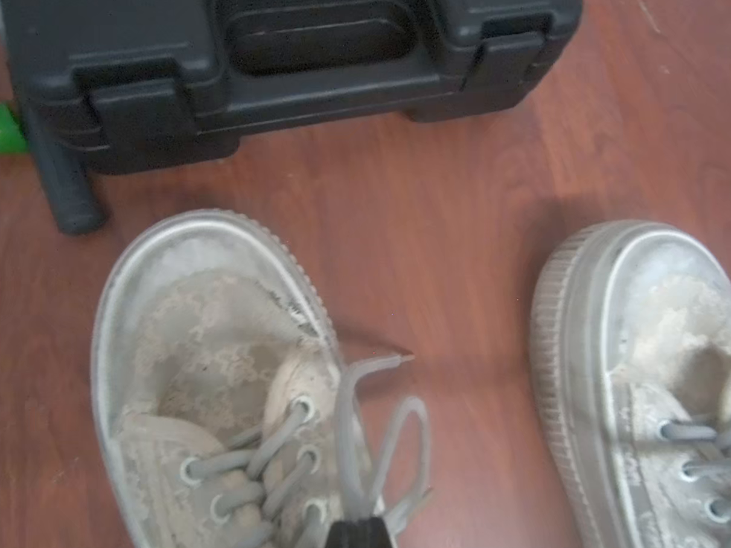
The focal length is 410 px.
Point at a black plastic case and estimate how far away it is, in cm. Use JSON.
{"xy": [185, 40], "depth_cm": 14.5}
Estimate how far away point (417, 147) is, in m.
0.225
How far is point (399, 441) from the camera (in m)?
0.195
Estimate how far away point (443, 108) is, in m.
0.207
